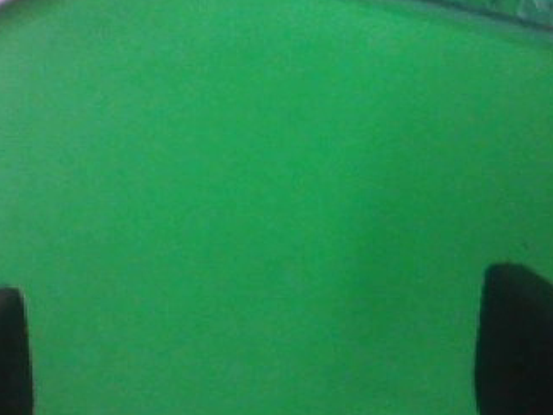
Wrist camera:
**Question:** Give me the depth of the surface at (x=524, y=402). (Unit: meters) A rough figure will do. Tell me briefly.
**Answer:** Seen from the camera, the surface at (x=524, y=402) lies at a depth of 0.11 meters.

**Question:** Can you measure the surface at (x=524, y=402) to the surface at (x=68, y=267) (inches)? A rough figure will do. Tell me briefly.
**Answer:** The distance separating the surface at (x=524, y=402) and the surface at (x=68, y=267) is roughly 10 inches.

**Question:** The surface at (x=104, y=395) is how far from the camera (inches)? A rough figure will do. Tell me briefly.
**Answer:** Relative to the camera, the surface at (x=104, y=395) sits at a depth of 13 inches.

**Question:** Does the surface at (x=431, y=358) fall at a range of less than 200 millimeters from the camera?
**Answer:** no

